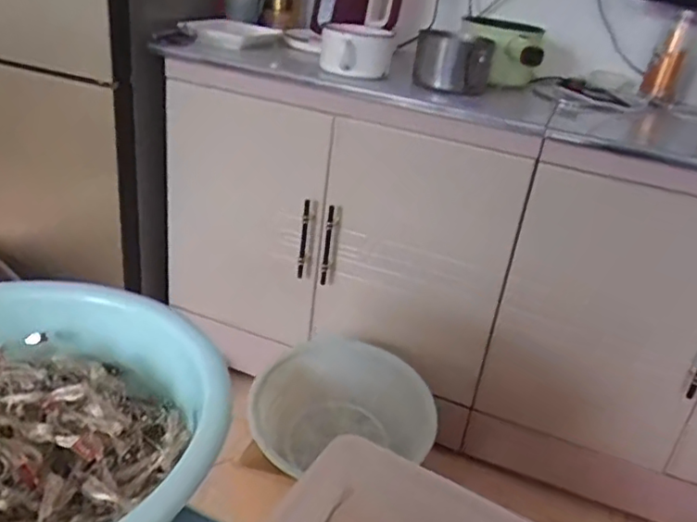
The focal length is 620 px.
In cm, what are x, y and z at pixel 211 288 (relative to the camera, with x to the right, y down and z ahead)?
(-32.4, 6.5, 147.4)

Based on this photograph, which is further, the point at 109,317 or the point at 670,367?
the point at 670,367

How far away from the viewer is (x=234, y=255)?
1.406 meters

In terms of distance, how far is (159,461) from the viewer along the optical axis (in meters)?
0.491

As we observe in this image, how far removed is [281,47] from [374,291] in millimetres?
581

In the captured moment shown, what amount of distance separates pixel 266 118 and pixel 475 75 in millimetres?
397

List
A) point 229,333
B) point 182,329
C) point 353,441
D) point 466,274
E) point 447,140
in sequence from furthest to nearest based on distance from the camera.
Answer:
point 229,333
point 466,274
point 447,140
point 353,441
point 182,329

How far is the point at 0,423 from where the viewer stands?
0.492 meters

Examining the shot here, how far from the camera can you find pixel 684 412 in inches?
45.93

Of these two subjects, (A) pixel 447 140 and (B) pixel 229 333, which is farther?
(B) pixel 229 333

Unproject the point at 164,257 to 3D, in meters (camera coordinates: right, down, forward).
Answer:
(-0.438, -0.008, 1.478)

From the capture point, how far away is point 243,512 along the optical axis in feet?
4.005

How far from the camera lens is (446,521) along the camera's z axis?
0.827 m

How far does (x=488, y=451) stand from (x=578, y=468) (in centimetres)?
18.5

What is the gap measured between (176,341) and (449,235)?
745 millimetres

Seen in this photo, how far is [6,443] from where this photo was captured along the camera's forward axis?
477 mm

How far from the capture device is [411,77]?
1.175 metres

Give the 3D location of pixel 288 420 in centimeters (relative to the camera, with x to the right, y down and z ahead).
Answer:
(-12.6, 33.7, 131.0)

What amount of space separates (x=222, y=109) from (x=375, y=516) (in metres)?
0.811

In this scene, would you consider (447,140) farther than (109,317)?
Yes

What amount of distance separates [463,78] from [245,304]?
0.711 metres

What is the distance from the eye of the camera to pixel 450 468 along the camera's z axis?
52.99 inches

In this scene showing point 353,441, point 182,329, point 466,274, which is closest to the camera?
point 182,329
